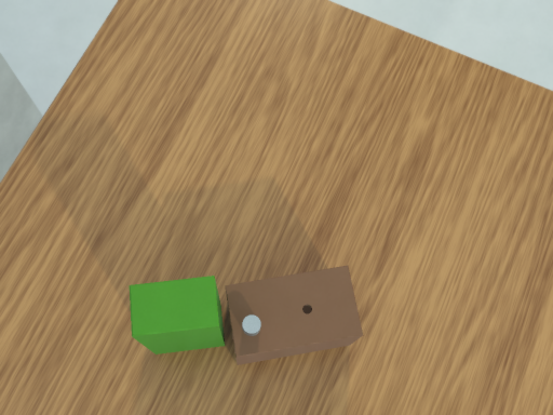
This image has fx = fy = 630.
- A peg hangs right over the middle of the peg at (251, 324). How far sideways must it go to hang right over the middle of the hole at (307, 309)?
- 3.1 cm
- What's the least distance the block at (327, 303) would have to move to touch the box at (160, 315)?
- 0.4 cm
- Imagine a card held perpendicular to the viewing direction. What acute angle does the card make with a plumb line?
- 71 deg
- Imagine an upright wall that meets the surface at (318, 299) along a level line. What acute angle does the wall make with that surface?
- 90 deg
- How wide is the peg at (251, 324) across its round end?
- 0.9 cm
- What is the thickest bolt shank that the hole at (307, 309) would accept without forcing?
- 0.5 cm
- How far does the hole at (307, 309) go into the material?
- 0.4 cm
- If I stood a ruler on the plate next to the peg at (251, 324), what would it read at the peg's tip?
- 1.0 cm
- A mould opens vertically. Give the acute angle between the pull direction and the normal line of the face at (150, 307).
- 0 deg
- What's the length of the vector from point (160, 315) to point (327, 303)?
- 9.1 cm
